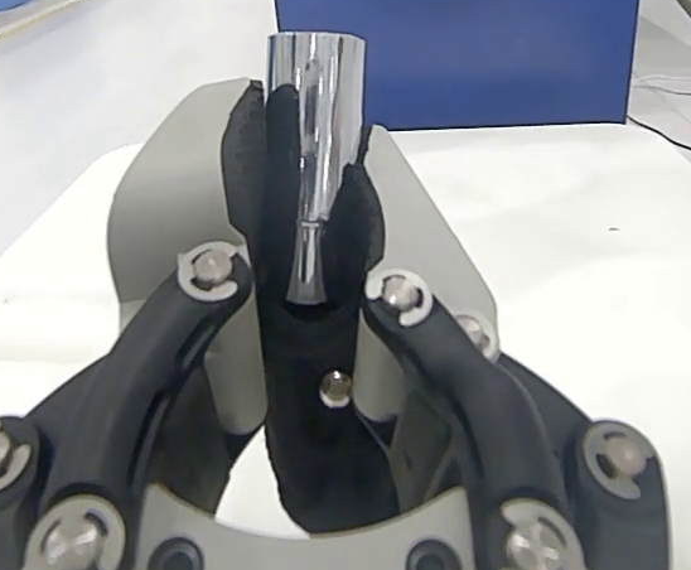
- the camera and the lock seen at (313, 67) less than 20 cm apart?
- Yes.
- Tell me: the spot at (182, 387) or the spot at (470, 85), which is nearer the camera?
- The spot at (182, 387) is nearer the lens.
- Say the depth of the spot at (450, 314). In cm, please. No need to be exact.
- Maybe 9 cm.
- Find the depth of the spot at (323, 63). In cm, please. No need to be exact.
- The spot at (323, 63) sits about 10 cm away.
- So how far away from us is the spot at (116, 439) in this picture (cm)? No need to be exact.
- 7 cm from the camera.
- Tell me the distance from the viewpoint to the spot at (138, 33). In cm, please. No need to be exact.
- I'd estimate 361 cm.
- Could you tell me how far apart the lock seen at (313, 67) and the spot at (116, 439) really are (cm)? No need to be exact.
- About 7 cm.
